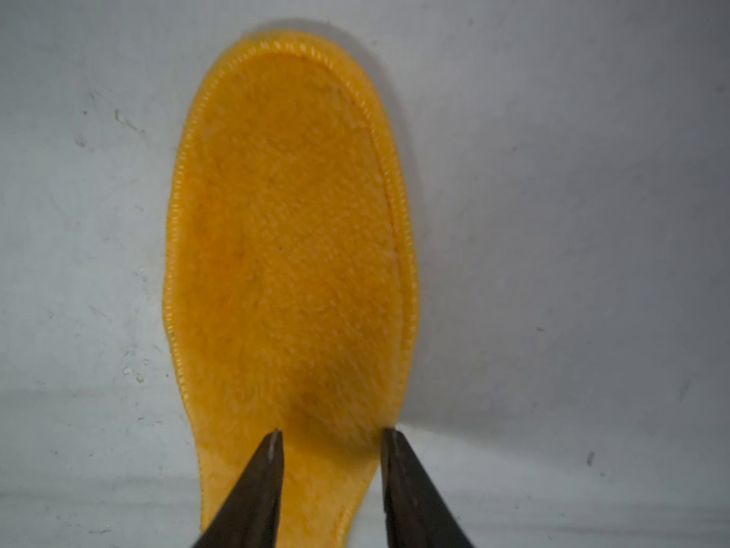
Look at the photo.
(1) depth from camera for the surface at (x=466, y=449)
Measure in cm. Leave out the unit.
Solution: 10.9
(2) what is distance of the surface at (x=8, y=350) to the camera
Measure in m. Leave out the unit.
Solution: 0.105
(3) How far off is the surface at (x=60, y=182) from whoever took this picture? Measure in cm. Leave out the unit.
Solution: 8.9
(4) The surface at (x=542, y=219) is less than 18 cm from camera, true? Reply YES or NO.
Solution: YES
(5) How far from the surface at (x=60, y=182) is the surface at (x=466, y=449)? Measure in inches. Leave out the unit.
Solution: 6.2
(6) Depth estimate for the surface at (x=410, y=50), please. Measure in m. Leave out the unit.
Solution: 0.078
